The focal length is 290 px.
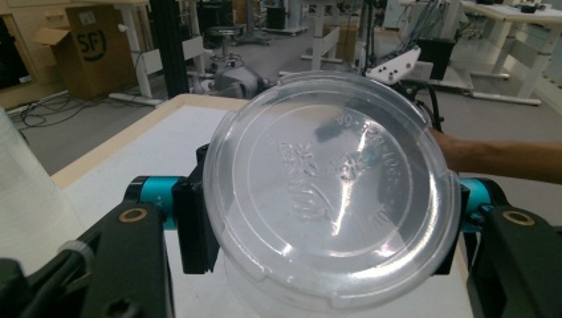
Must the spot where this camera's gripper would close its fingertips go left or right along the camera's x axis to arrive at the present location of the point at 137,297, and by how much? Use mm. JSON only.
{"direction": "left", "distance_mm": 34}

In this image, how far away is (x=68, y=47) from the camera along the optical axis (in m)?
2.011

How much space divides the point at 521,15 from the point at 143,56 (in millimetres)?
2995

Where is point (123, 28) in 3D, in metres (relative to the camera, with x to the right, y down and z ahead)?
(-1.059, -0.880, 1.923)

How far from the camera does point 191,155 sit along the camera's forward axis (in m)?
0.479

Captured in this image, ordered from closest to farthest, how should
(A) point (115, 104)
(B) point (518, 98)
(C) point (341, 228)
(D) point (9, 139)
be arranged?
(C) point (341, 228)
(D) point (9, 139)
(A) point (115, 104)
(B) point (518, 98)

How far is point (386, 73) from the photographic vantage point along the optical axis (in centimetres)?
36.1

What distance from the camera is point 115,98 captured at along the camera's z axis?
2.326 meters

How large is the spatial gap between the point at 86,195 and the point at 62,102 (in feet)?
7.980

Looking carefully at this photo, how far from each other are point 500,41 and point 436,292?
14.175 ft

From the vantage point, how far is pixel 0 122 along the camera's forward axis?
194 mm

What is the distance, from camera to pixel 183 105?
70.9 centimetres

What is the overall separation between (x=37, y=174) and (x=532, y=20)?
325.1cm

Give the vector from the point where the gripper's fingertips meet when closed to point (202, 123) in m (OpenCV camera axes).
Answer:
(-0.168, -0.078, 0.464)

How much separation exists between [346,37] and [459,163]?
3.320m

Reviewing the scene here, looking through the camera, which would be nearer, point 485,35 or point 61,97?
point 61,97

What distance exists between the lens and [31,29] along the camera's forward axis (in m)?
2.023

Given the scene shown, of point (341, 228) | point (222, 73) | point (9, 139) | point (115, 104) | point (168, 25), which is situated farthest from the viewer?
point (115, 104)

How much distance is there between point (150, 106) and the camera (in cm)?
225.0

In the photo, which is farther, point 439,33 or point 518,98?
point 439,33

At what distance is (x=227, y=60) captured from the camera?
2968 millimetres

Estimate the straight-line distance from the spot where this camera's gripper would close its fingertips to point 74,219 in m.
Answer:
0.241

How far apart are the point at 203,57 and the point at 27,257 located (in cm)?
280.6

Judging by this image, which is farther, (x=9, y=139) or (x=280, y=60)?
(x=280, y=60)

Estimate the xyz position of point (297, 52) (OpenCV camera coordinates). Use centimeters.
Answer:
(21.5, -140.8, 379.0)

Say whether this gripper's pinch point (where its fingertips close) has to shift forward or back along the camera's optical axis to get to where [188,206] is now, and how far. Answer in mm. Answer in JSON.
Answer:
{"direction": "back", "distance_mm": 32}

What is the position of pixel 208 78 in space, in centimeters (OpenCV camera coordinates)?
(-63.3, -70.1, 251.2)
